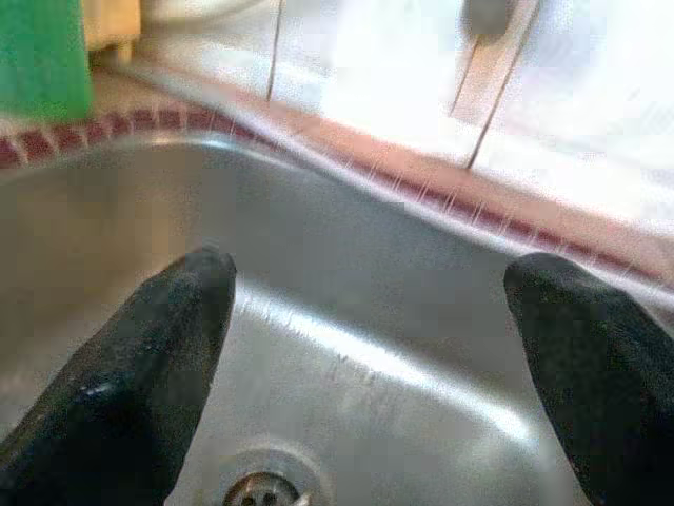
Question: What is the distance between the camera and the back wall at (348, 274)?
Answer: around 328 millimetres

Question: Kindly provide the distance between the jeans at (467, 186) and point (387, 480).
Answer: I can't tell, because I don't see any jeans.

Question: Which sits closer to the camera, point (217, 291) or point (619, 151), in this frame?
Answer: point (217, 291)

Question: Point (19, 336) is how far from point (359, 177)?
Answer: around 247 millimetres

